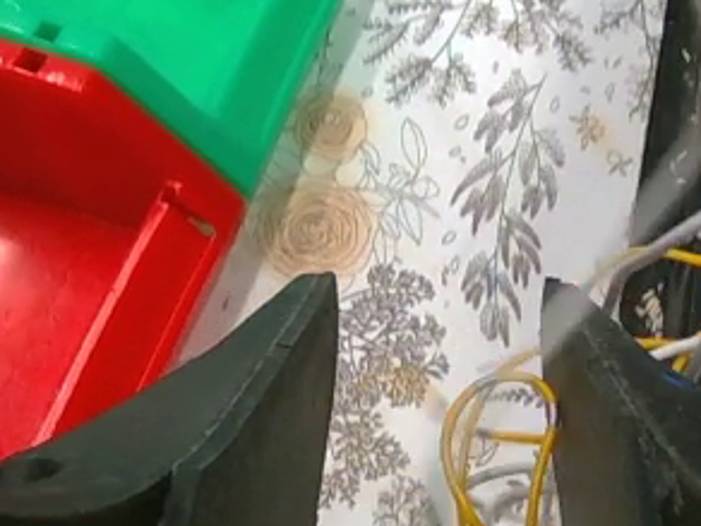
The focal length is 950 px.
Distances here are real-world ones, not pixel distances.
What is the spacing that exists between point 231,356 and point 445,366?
20.4cm

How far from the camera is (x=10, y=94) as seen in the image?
0.873ft

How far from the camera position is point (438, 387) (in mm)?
304

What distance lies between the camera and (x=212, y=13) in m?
0.359

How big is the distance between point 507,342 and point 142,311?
0.117 m

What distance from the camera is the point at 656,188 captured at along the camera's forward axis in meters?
0.339

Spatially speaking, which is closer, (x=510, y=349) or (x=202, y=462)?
(x=202, y=462)

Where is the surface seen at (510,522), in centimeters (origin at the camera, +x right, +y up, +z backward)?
(4.9, -7.8, -28.7)

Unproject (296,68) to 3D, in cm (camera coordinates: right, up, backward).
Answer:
(-1.8, 6.5, -31.4)

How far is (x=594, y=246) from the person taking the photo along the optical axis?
32.5 cm

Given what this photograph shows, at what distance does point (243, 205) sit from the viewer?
0.296 meters

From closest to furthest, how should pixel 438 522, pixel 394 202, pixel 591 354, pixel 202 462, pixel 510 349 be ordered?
pixel 202 462 < pixel 591 354 < pixel 438 522 < pixel 510 349 < pixel 394 202

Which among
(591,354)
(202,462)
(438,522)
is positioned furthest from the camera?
(438,522)

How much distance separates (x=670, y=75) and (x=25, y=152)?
0.238 meters

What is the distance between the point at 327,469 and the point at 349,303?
54 mm

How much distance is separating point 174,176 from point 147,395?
0.186m

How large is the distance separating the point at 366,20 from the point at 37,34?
0.460 ft

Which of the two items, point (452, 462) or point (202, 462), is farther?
point (452, 462)

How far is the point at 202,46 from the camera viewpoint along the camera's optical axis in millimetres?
353

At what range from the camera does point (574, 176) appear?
33.6cm

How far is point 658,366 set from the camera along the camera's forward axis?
10.2 cm

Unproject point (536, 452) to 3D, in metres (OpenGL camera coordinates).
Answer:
(0.058, -0.059, -0.295)
